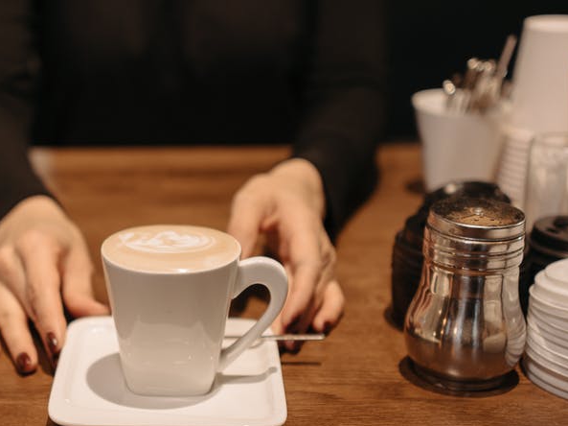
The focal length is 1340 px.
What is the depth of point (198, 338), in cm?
75.1
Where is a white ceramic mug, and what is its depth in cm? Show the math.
Pixel: (181, 303)
Endpoints: (147, 393), (211, 229)
Size in the image = sqrt((211 - 147)**2 + (393 - 229)**2) = 176 px
Physical size ~ 9.8 cm
Distance = focal length * physical size / size in the image = 1340 * 9.8 / 176 = 74.6 cm
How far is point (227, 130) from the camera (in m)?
1.423
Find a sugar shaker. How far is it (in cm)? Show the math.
Pixel: (468, 296)
Endpoints: (460, 389), (478, 197)
Size in the image = sqrt((478 - 460)**2 + (389 - 197)**2) = 193 px
Physical size ~ 11.1 cm
Distance = focal length * physical size / size in the image = 1340 * 11.1 / 193 = 77.1 cm
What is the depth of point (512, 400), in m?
0.789
